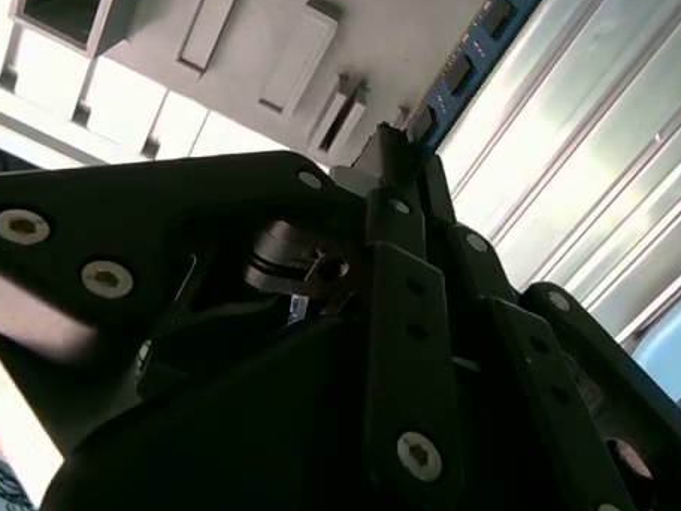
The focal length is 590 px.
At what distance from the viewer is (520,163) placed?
0.320m

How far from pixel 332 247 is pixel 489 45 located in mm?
74

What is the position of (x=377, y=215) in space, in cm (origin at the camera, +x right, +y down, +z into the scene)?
(0.7, -0.8, 11.6)

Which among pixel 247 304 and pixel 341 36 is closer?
pixel 247 304

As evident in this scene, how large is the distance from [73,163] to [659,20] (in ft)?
1.039

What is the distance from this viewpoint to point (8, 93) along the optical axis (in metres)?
0.314

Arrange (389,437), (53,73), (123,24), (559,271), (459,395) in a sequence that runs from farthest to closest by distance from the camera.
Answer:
(559,271)
(53,73)
(123,24)
(459,395)
(389,437)

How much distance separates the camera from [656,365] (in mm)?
354

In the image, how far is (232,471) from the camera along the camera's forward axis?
65 mm

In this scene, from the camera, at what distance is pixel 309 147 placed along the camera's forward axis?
0.289m

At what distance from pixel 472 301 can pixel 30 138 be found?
29.9 centimetres

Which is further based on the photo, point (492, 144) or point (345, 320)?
point (492, 144)

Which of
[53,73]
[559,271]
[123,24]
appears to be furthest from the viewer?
[559,271]

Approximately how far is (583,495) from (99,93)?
0.308 meters

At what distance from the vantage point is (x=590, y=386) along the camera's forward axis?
0.363 feet

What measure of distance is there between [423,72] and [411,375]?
0.236 m

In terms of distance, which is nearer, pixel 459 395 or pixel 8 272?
pixel 8 272

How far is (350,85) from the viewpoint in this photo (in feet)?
0.947

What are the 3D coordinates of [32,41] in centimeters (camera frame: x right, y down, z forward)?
(-15.7, -10.9, 29.6)

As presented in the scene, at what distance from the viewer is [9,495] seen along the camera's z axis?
1.705 meters

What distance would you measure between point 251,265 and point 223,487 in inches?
2.15

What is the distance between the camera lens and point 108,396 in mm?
74

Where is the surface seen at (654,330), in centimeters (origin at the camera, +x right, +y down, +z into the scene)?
(18.6, 4.5, 34.7)
